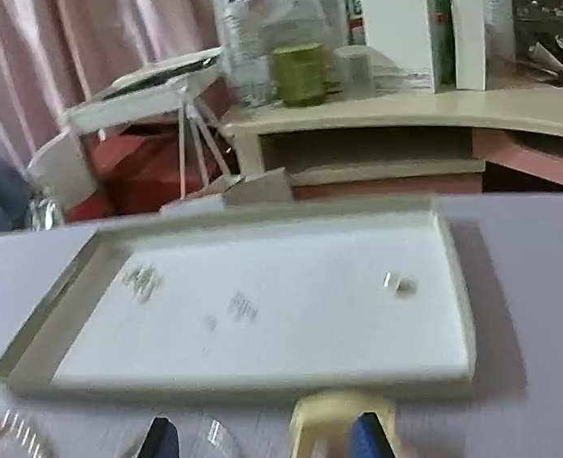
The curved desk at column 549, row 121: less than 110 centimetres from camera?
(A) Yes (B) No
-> (A)
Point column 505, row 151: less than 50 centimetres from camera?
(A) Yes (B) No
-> (B)
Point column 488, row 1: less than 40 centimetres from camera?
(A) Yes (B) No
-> (B)
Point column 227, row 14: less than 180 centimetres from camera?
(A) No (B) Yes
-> (B)
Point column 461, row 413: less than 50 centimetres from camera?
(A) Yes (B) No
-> (A)
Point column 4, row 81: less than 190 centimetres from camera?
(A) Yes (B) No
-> (A)
